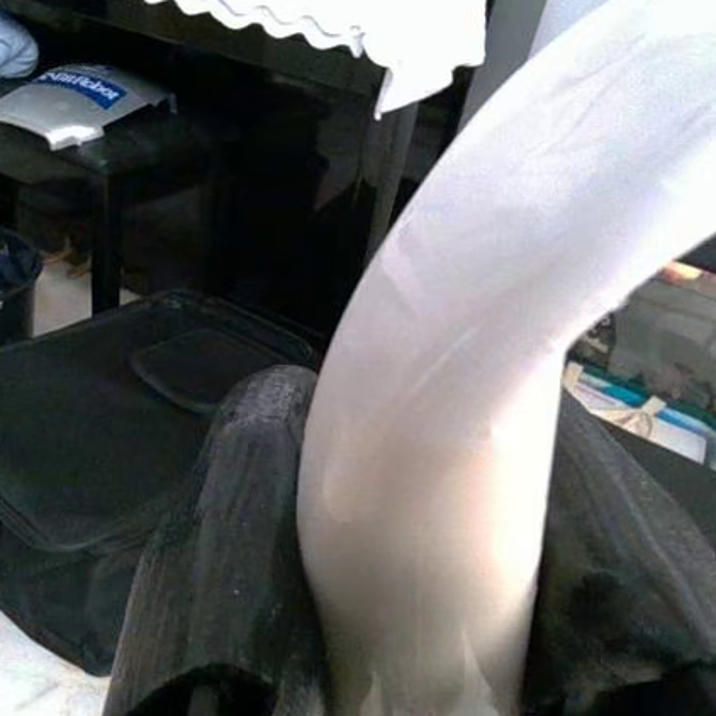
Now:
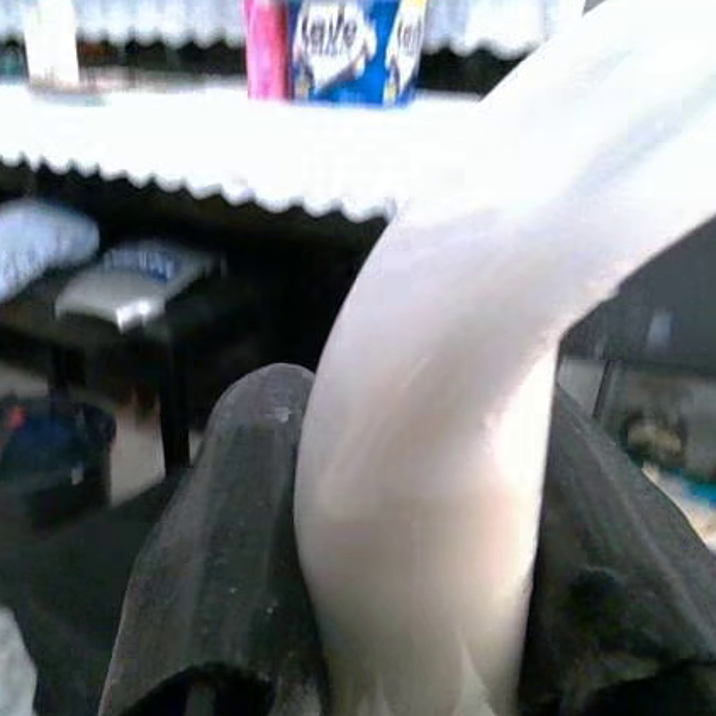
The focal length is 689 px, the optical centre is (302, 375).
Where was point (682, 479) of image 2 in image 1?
[602, 380]
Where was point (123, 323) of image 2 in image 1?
[55, 142]
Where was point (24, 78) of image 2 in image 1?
out of view
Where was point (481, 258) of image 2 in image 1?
moved
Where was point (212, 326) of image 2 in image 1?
[155, 165]
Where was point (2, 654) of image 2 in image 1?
out of view
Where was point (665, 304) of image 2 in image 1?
hidden
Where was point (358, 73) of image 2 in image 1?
out of view
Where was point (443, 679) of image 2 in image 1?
moved
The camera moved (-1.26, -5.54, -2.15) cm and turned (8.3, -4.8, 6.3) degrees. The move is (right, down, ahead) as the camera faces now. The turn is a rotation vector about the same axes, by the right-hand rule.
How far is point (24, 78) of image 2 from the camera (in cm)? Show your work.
Match in image 1: out of view, so can't triangulate
Depth by eye ≈ 118.8 cm
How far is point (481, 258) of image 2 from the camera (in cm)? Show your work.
Match in image 1: it moved, so can't triangulate
Depth by eye ≈ 6.3 cm
